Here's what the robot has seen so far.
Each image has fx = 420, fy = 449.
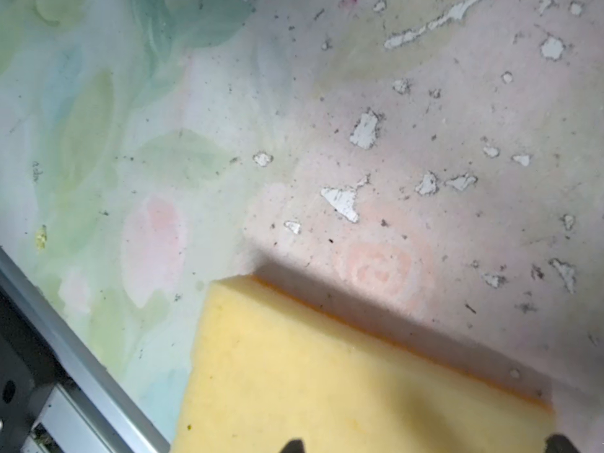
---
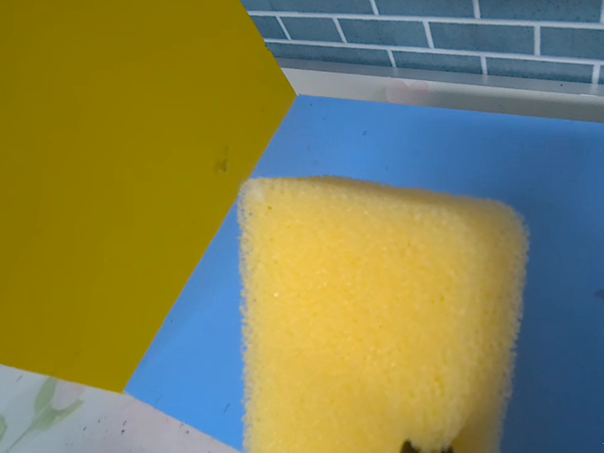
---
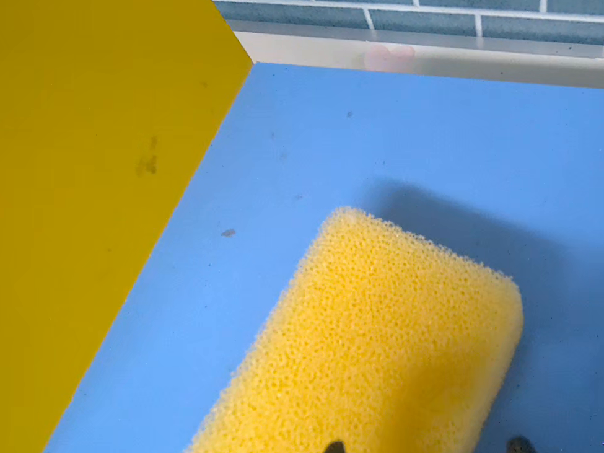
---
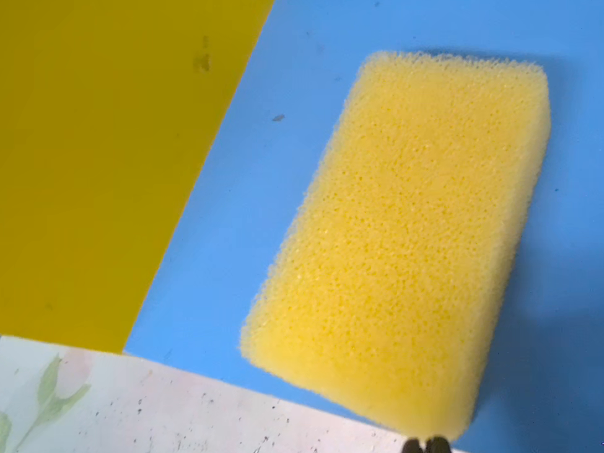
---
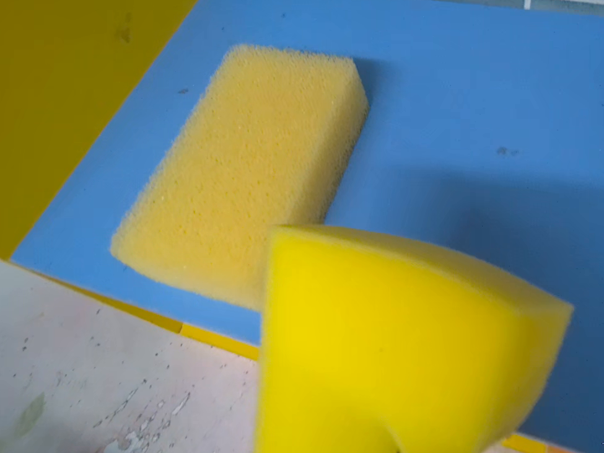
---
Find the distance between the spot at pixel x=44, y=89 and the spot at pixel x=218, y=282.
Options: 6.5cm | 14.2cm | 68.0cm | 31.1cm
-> 14.2cm
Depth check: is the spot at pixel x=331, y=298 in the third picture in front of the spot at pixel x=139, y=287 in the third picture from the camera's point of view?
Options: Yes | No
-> Yes
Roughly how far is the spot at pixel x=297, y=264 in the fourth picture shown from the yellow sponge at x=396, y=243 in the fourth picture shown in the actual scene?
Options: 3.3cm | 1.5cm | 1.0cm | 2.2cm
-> 3.3cm
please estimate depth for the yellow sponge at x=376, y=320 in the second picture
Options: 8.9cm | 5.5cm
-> 8.9cm
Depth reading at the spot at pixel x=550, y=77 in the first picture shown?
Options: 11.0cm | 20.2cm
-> 11.0cm
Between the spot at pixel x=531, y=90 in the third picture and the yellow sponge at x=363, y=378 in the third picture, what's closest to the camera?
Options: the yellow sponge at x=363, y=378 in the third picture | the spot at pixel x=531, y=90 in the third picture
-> the yellow sponge at x=363, y=378 in the third picture
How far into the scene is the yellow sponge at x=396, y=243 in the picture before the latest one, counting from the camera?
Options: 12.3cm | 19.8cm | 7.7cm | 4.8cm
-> 12.3cm
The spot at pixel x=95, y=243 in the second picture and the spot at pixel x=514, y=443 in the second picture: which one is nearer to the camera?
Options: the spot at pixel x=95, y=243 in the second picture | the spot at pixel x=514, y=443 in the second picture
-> the spot at pixel x=514, y=443 in the second picture
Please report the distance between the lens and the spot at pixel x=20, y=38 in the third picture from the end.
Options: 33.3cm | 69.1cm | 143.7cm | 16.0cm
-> 16.0cm
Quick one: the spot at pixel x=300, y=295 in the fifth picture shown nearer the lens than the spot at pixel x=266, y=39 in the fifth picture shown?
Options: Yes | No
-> Yes
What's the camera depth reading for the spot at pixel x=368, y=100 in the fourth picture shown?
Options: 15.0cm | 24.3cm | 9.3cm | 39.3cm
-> 15.0cm
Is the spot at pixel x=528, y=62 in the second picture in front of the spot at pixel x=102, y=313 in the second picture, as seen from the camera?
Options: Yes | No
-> No
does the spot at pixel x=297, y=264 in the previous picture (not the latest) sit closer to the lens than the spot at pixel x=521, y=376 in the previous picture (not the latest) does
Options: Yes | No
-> No
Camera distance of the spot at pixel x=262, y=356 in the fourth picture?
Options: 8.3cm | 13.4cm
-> 13.4cm
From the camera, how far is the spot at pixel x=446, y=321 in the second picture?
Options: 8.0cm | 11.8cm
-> 8.0cm
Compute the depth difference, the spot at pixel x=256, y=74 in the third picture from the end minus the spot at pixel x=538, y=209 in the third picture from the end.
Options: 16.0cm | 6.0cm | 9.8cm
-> 9.8cm
